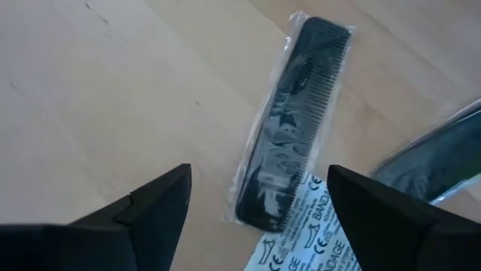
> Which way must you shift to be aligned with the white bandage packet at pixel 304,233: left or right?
My answer: right.
